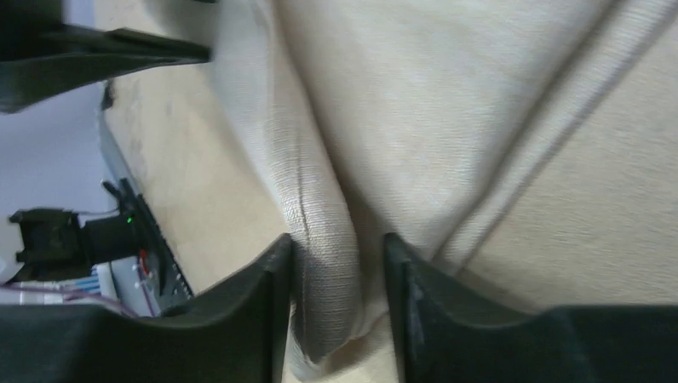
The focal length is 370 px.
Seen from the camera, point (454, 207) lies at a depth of 12 cm.
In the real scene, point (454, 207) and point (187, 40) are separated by 23 cm, point to point.
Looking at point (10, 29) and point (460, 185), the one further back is point (10, 29).
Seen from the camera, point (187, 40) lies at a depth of 26 cm.
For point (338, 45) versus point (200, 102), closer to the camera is point (338, 45).
